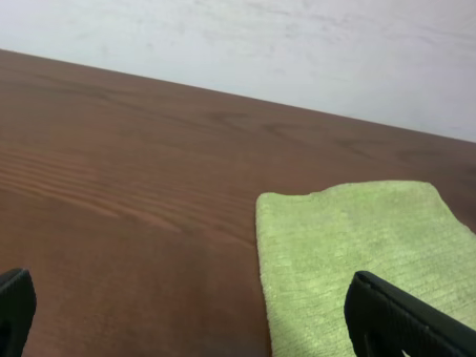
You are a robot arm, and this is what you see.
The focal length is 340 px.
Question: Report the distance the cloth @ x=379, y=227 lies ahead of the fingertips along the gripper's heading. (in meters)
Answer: 0.236

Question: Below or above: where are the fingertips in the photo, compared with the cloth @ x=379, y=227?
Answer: below

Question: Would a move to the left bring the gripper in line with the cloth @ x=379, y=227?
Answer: no

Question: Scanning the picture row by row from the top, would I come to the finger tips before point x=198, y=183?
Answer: no

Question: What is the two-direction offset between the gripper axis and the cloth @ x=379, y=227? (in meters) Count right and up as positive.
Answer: (0.211, -0.149)

